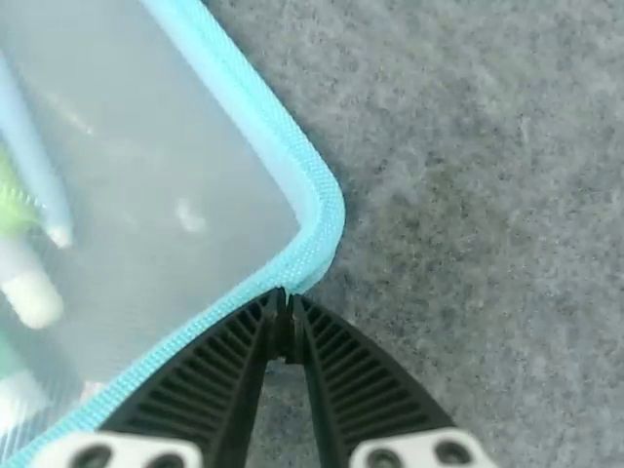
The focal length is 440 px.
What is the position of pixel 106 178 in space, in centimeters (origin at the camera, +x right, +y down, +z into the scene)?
(-6.7, -1.7, 13.8)

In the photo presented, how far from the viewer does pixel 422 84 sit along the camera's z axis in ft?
0.559

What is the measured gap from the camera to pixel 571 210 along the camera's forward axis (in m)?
0.175

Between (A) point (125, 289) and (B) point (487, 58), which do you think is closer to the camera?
(A) point (125, 289)

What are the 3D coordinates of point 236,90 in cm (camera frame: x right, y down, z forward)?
(-2.7, -4.6, 14.2)

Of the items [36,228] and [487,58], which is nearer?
[36,228]

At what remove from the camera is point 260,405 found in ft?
0.450

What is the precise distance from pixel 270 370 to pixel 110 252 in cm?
6.1

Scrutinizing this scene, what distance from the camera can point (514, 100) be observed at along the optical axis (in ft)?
0.584

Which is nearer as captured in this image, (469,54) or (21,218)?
(21,218)

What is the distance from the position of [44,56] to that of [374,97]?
0.366 ft

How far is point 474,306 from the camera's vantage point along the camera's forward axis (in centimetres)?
15.9

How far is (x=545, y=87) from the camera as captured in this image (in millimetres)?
183

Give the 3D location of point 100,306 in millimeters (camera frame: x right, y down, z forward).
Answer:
(-63, 21, 127)

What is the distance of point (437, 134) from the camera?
6.61 inches

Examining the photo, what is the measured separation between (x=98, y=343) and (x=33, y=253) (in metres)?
0.031

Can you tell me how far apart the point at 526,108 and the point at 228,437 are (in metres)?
0.165

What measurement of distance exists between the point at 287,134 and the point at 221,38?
4.1 centimetres

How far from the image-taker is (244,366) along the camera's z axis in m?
0.099

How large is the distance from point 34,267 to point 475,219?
145 millimetres

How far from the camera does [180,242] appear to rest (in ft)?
0.460
